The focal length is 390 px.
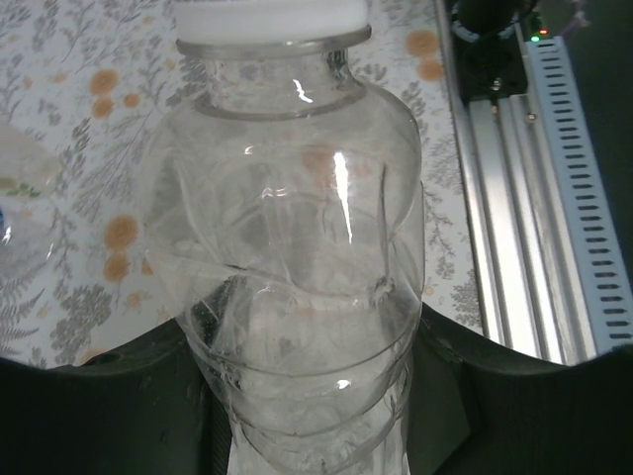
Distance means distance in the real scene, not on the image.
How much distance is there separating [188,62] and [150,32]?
0.083 meters

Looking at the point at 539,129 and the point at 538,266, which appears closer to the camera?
the point at 538,266

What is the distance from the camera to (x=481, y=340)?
0.086 metres

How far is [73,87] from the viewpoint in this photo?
50.3 centimetres

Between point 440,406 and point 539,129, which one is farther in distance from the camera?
point 539,129

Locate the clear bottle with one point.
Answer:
(297,247)

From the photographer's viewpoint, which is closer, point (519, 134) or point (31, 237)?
point (519, 134)

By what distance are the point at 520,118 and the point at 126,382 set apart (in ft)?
1.498

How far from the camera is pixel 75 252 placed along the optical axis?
430mm

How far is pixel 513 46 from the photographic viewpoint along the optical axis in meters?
0.427

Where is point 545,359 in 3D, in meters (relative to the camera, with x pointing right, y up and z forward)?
(0.205, -0.107, 0.339)

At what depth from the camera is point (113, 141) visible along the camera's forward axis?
1.538ft

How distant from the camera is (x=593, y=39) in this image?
1.399ft

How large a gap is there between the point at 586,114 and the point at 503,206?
0.138m

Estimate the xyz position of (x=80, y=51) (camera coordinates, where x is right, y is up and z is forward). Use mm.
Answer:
(-316, 253, 521)

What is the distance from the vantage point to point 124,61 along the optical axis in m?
0.506

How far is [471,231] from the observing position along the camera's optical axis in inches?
15.01

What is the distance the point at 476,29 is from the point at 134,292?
18.41 inches
